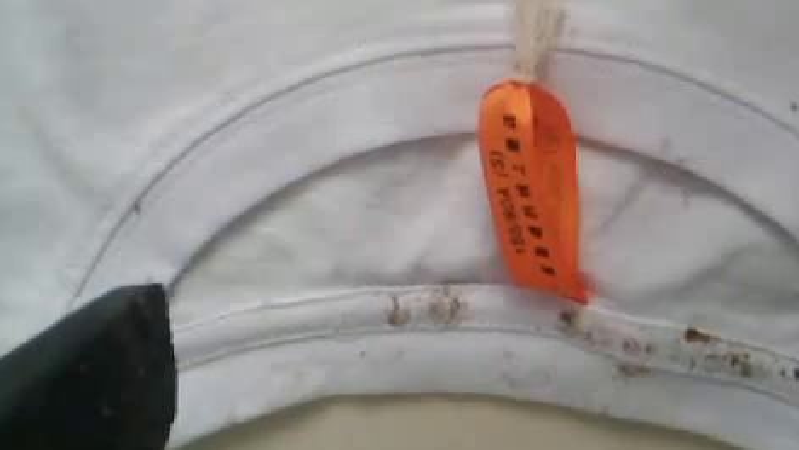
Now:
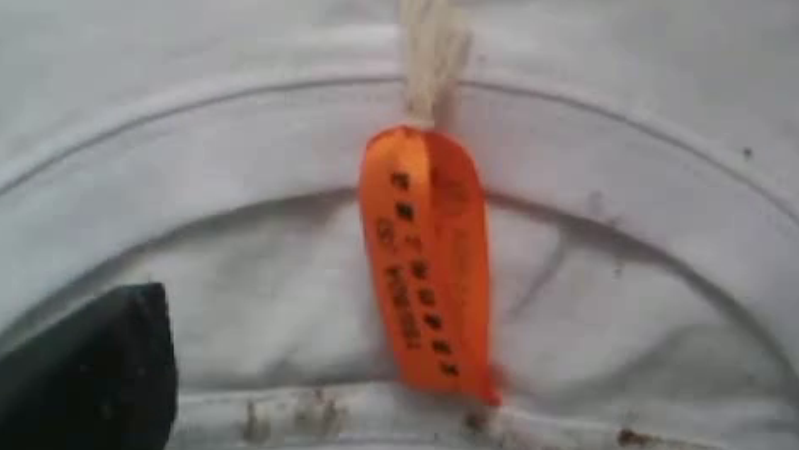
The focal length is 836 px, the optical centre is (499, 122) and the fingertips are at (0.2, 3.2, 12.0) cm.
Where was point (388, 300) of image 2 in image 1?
[500, 214]
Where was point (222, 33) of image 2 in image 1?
[373, 11]
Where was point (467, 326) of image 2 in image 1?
[561, 239]
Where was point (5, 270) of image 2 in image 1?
[216, 189]
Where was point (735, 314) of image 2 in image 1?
[784, 240]
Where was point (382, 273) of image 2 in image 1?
[495, 193]
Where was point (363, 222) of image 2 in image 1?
[481, 154]
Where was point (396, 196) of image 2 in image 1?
[506, 134]
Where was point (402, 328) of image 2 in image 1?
[511, 236]
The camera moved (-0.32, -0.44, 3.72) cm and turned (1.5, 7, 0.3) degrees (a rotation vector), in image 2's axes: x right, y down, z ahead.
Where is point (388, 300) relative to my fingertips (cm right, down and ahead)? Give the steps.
In image 1: (500, 214)
Lens distortion: small
Without the rotation = (500, 214) rotated by (-1.5, -7, -0.3) degrees = (398, 237)
Parallax in y = 237 - 300 = -63 px
Pixels from centre = 237 - 122 = 115 px
Depth = (focal length * move down - pixels from centre * move ahead) / parallax = (836 * (-0.44) - 115 * 3.72) / (-63) = (-367.84 - 427.8) / (-63) = -795.64 / (-63) = 12.6 cm
Right of the camera = (x - centre x) * depth / focal length = (388 - 499) * 12.6 / 836 = -1.7 cm
Down from the camera = (y - centre y) * depth / focal length = (300 - 122) * 12.6 / 836 = 2.7 cm
From the fingertips = (right, down, depth) - fingertips = (-1.7, 2.7, 12.6) - (0.2, 3.2, 12.0) = (-1.9, -0.5, 0.6) cm
Is that point where the fingertips would close? maybe
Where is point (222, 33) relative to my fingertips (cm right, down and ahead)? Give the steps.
In image 1: (373, 11)
Lens distortion: small
Without the rotation = (373, 11) rotated by (-1.5, -7, -0.3) degrees = (266, 32)
Parallax in x = 266 - 222 = 44 px
Pixels from centre = 266 - 499 = -233 px
Depth = (focal length * move right - pixels from centre * move ahead) / parallax = (836 * (-0.32) - (-233) * 3.72) / 44 = (-267.52 - (-866.76)) / 44 = 599.24 / 44 = 13.6 cm
Right of the camera = (x - centre x) * depth / focal length = (222 - 499) * 13.6 / 836 = -4.5 cm
Down from the camera = (y - centre y) * depth / focal length = (33 - 122) * 13.6 / 836 = -1.4 cm
From the fingertips = (right, down, depth) - fingertips = (-4.5, -1.4, 13.6) - (0.2, 3.2, 12.0) = (-4.7, -4.6, 1.6) cm
Is that point where the fingertips would close? no
